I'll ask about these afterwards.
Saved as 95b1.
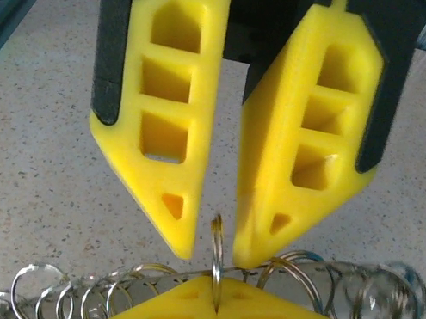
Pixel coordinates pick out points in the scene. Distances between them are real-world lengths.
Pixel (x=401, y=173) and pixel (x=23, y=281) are 365 millimetres apart.
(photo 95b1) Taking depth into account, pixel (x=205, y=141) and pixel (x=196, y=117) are 5 millimetres apart.
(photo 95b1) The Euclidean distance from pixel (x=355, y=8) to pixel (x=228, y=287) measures 70 millimetres.
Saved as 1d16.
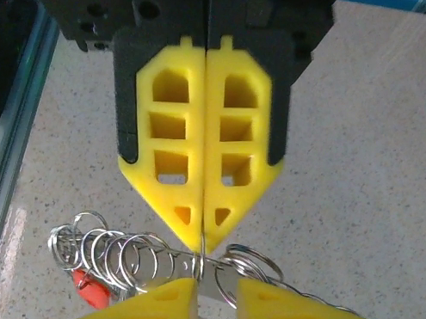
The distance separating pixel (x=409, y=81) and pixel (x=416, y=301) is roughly 360 millimetres.
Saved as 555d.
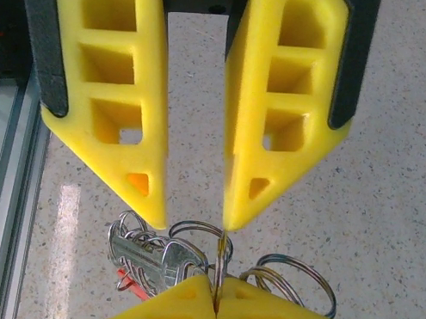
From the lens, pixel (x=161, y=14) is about 69 millimetres away.
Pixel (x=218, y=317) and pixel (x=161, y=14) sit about 63 millimetres from each other.
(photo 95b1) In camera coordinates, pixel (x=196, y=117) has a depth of 72 millimetres.
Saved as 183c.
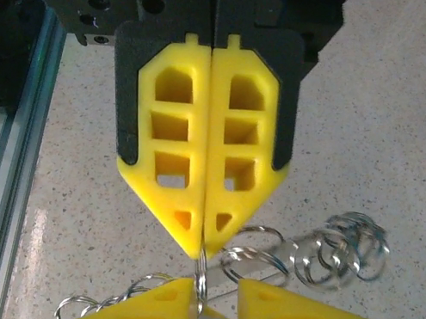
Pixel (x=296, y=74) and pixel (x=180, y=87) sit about 33 millimetres from each other.
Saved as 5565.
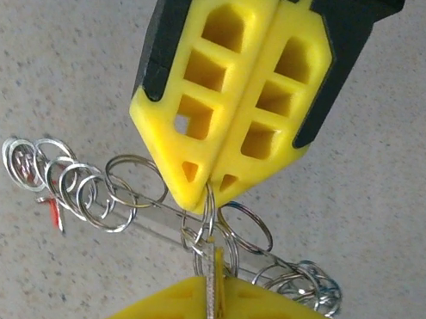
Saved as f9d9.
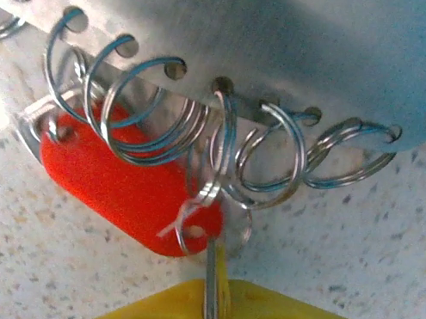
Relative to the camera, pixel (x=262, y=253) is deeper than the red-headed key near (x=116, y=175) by 22 millimetres.
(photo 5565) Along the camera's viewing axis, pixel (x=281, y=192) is 335 millimetres out.
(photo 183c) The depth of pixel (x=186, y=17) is 92 millimetres.
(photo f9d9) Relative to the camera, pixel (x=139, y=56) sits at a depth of 69 millimetres.
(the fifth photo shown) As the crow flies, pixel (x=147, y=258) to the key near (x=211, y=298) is 212 millimetres.
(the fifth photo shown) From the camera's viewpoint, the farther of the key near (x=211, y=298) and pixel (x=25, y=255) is pixel (x=25, y=255).
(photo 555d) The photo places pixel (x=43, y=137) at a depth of 327 millimetres.
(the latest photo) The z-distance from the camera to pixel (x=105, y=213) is 78 millimetres.
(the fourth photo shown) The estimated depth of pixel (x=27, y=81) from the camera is 400 millimetres.
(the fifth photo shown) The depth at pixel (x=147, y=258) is 270 millimetres.
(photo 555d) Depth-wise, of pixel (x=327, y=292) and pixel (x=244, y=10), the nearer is pixel (x=244, y=10).
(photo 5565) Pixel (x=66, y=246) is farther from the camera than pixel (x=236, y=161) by 155 millimetres.
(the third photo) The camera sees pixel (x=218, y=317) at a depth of 68 millimetres.
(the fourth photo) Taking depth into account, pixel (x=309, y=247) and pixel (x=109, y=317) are 290 millimetres apart.
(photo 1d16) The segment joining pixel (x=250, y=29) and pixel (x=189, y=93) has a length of 25 millimetres.
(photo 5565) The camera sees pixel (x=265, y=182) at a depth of 331 millimetres.
